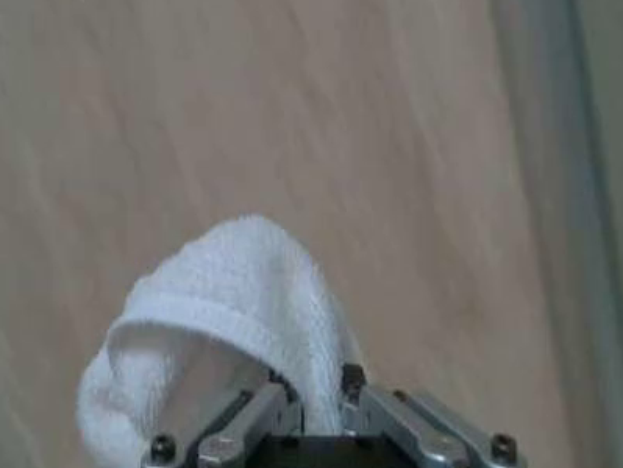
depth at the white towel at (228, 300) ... 181 mm
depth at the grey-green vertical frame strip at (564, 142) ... 383 mm
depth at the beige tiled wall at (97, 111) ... 280 mm
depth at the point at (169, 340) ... 183 mm
